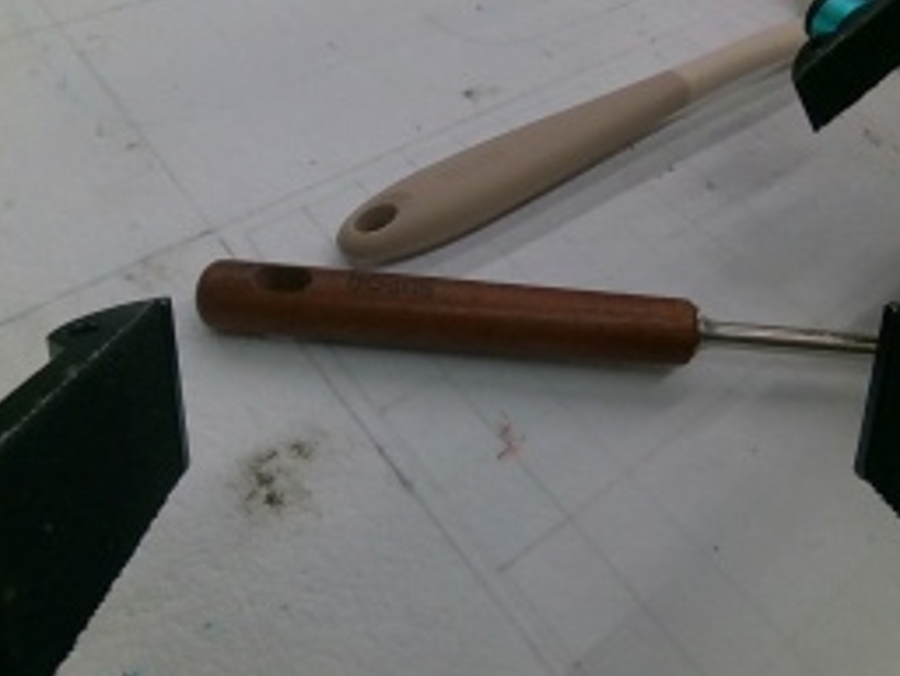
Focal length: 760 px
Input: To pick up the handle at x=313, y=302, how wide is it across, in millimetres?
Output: 18 millimetres
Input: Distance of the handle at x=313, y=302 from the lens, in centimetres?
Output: 19.1 centimetres
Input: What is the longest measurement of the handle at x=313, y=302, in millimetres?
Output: 126 millimetres
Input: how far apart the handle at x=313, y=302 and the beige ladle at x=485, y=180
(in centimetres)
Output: 6.6 centimetres
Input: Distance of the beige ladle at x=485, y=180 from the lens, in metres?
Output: 0.224 metres
